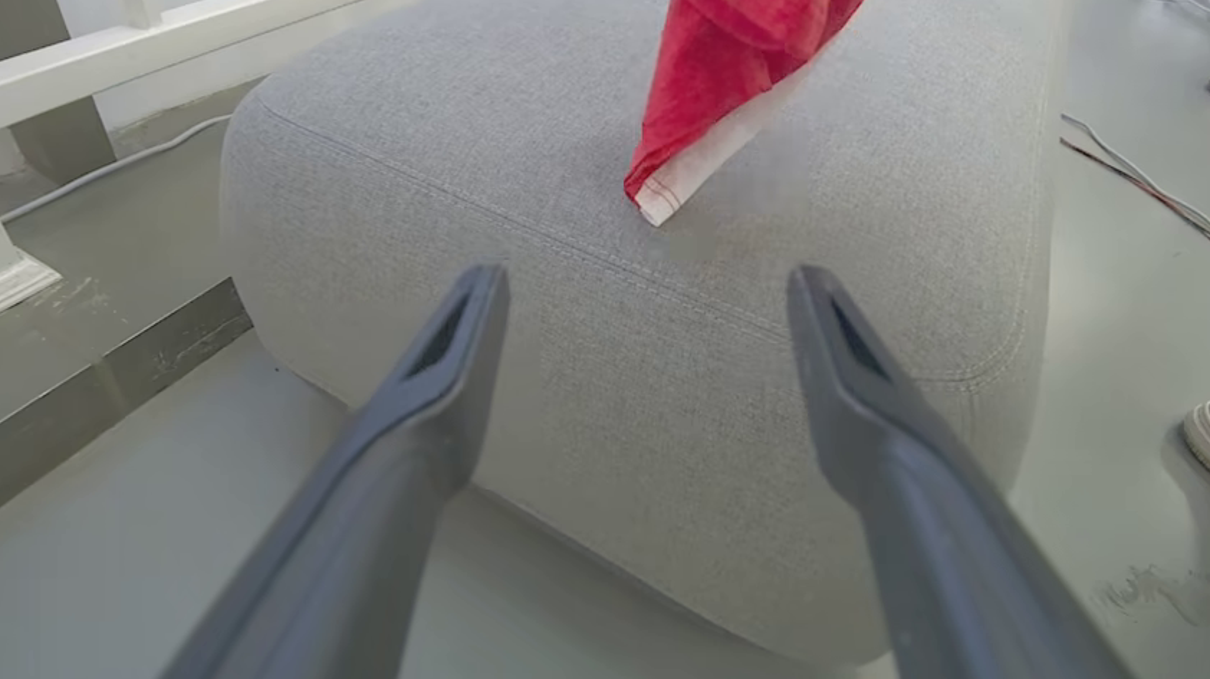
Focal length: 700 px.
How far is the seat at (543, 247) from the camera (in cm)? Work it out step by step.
Physical size ≈ 53.1 cm
Endpoints: (222, 211), (1049, 306)
Apparent size = √((1049 − 222)² + (306 − 211)²) = 832 px
Distance from the camera = focal length × physical size / apparent size = 700 × 53.1 / 832 = 44.7 cm
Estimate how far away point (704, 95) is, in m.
0.324
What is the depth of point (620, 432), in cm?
38.5
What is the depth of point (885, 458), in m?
0.078
